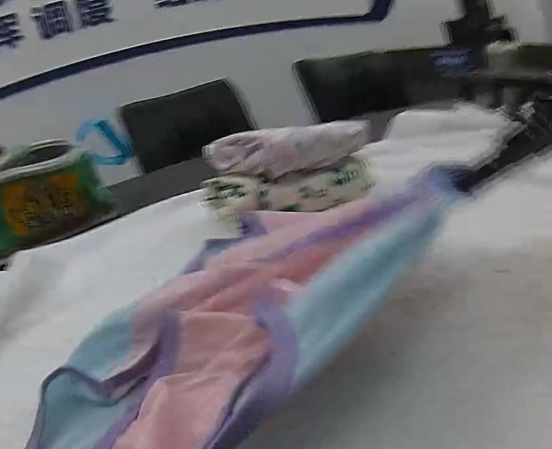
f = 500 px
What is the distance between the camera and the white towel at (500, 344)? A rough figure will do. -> 0.3 metres
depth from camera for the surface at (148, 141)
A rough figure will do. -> 1.8 metres
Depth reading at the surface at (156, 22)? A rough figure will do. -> 2.7 metres
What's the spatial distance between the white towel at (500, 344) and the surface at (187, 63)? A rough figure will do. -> 2.8 metres
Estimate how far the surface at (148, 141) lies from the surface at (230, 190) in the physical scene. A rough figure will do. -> 1.3 metres
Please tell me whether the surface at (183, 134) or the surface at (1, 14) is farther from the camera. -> the surface at (1, 14)
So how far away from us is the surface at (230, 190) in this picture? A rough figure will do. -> 0.6 metres
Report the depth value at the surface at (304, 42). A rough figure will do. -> 3.1 metres
